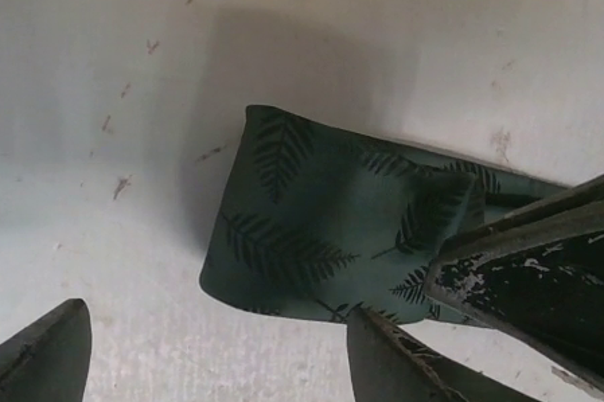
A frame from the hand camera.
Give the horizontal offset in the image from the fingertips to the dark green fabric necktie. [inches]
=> Around 1.4 in to the right.
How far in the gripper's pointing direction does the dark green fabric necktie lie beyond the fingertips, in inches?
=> Roughly 1.0 in.
